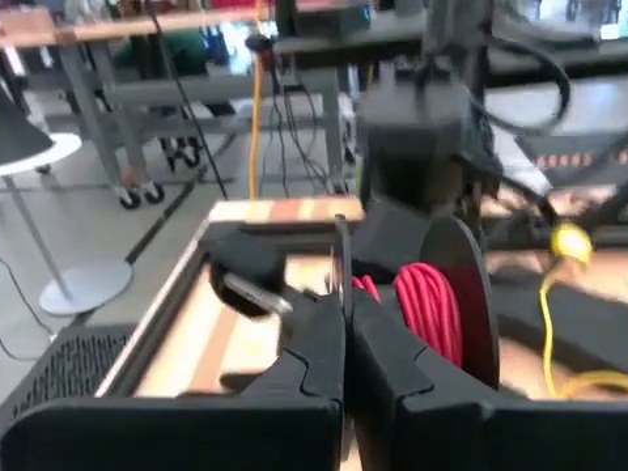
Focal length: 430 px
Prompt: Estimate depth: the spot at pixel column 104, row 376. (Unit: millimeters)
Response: Roughly 684 mm from the viewpoint.

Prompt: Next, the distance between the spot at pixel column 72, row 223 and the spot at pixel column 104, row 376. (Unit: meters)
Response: Roughly 2.077 m in a straight line.

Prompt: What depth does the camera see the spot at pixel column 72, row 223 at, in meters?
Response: Its depth is about 2.441 m.

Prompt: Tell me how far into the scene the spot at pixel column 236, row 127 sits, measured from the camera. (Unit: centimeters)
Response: The spot at pixel column 236, row 127 sits about 237.9 cm away.

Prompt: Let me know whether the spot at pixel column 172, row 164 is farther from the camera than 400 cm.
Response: no

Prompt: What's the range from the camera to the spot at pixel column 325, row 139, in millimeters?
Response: Its depth is about 2306 mm.

